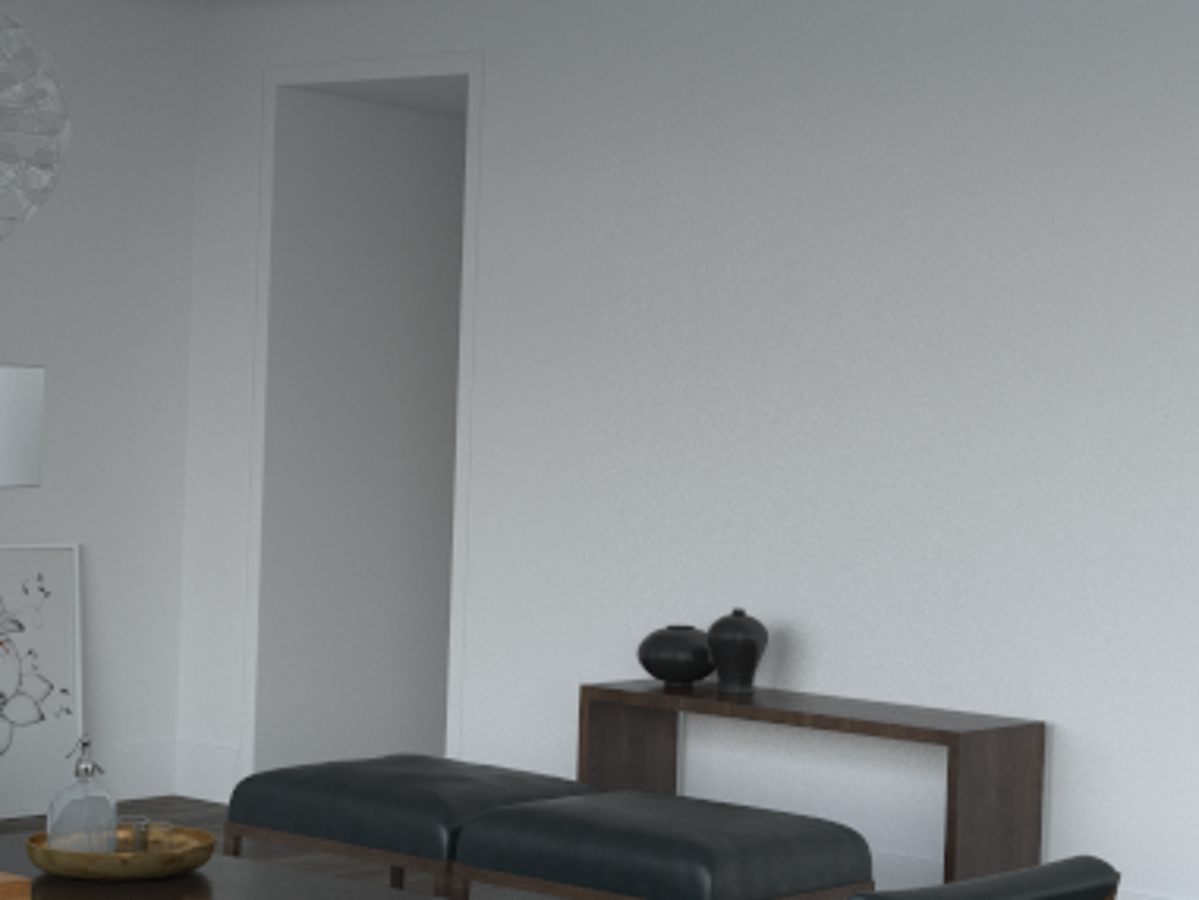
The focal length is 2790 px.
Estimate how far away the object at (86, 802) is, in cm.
587.2
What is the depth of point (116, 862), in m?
5.88
